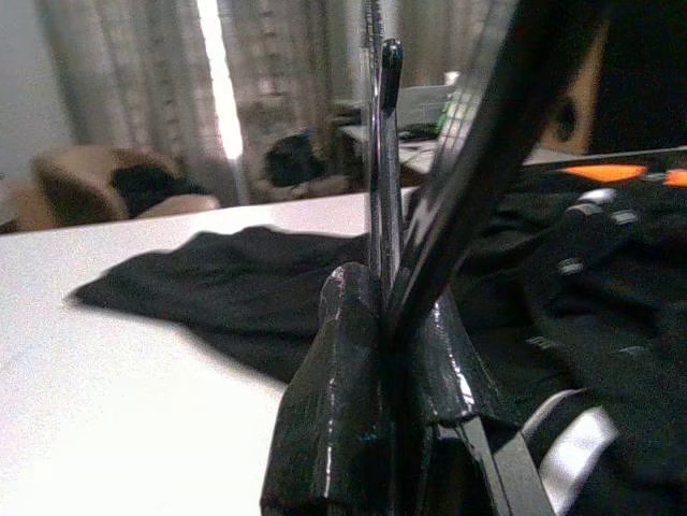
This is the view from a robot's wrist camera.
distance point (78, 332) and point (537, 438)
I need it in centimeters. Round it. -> approx 38 cm
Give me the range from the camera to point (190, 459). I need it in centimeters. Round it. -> Looks like 25 cm.
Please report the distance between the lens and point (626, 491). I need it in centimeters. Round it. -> Approximately 16 cm.
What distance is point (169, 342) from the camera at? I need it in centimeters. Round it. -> 36 cm or so.
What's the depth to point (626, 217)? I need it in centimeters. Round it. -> Depth: 28 cm.
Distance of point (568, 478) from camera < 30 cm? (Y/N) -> Y
